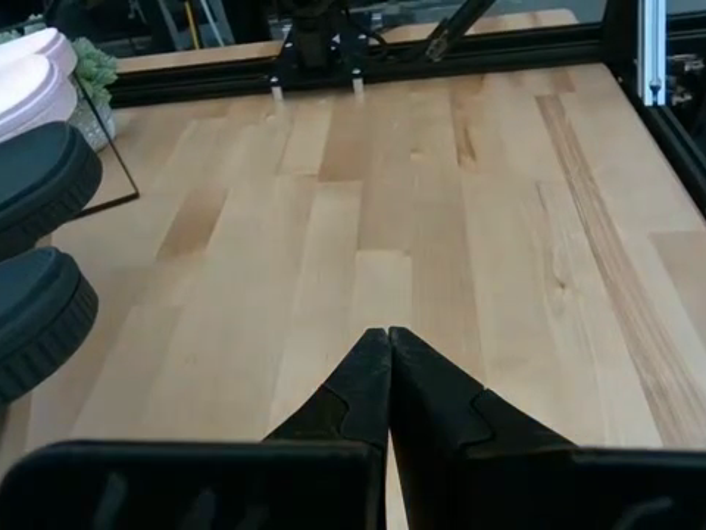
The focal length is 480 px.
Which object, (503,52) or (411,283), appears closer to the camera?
(411,283)

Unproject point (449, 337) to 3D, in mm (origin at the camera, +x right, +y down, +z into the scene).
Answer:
(68, 52, 338)

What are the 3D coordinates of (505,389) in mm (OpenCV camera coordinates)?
(97, 80, 305)

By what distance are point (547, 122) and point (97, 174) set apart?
44.3cm

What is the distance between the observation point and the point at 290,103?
2.034 ft

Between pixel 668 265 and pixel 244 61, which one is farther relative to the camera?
pixel 244 61

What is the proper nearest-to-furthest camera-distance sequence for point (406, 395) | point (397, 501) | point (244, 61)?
point (406, 395), point (397, 501), point (244, 61)

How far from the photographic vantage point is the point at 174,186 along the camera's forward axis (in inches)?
20.54

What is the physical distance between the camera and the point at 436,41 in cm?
59.0

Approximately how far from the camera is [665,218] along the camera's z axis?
39.1cm

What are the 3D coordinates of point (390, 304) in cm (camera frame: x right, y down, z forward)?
(2.8, 3.0, 36.7)

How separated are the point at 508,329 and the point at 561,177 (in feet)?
0.61

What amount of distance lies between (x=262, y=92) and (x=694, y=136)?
57.7 centimetres

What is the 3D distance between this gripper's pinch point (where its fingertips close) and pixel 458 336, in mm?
240

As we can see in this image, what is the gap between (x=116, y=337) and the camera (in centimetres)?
38.1

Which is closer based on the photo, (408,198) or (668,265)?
(668,265)

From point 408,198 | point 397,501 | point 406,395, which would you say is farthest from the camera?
point 408,198

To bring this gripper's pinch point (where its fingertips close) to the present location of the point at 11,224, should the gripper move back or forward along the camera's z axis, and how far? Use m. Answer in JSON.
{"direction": "forward", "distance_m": 0.107}

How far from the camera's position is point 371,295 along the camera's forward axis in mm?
376

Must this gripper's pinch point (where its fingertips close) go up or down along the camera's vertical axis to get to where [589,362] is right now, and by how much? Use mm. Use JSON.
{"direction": "down", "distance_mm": 43}

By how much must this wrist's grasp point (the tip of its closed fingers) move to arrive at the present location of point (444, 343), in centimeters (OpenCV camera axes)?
(5.6, 3.5, 22.6)

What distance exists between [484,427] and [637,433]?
27.0 centimetres

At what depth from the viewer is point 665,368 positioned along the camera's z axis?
0.986 feet

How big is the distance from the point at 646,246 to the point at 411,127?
0.895 feet

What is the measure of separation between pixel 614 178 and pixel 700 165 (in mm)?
74

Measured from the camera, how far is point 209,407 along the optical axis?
0.33m

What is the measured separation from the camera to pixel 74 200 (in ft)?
0.76
